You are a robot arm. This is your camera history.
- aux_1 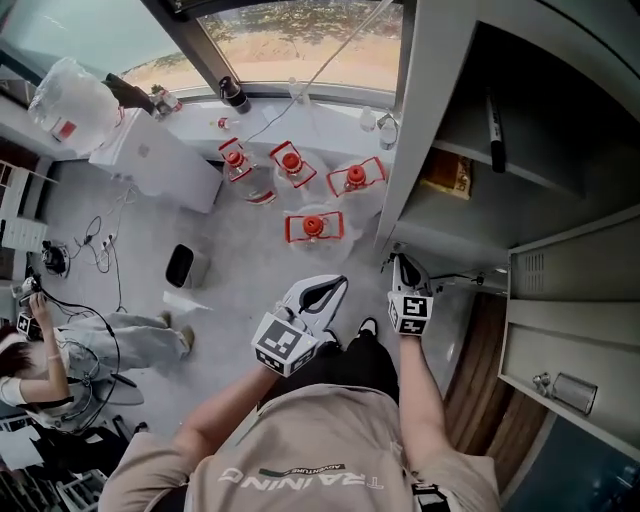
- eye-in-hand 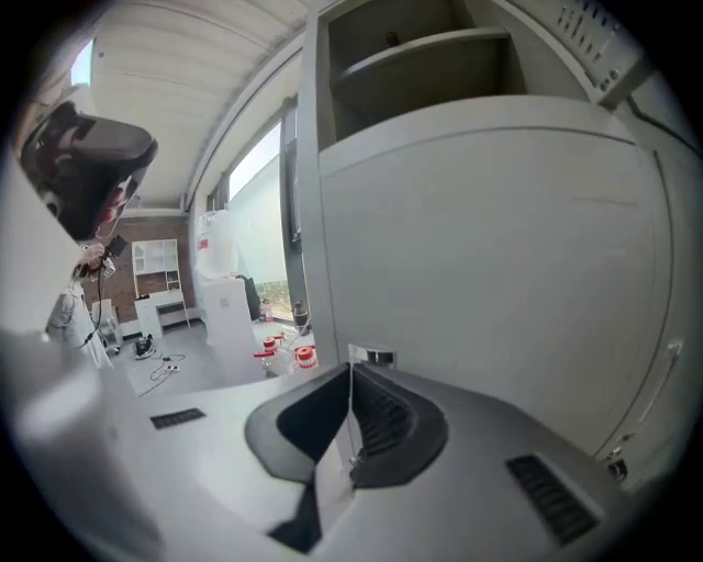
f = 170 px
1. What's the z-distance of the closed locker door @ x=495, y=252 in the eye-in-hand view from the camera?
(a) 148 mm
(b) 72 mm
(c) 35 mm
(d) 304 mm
(b) 72 mm
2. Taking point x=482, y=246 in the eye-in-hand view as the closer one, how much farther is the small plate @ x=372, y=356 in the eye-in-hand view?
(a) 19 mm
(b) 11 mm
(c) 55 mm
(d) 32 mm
(c) 55 mm
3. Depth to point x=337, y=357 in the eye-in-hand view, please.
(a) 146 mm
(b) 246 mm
(a) 146 mm
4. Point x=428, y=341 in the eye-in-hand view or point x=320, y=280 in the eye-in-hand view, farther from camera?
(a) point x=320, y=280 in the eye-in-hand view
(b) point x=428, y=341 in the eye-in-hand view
(a) point x=320, y=280 in the eye-in-hand view
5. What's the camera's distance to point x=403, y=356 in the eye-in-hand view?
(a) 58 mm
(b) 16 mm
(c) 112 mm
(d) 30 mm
(c) 112 mm
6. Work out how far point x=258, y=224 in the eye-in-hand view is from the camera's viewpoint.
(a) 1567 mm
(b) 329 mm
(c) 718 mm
(a) 1567 mm
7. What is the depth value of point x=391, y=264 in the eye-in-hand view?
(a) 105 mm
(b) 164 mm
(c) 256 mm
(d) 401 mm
(a) 105 mm
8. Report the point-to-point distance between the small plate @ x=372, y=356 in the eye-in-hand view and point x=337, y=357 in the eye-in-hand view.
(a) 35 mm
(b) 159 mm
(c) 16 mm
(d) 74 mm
(a) 35 mm
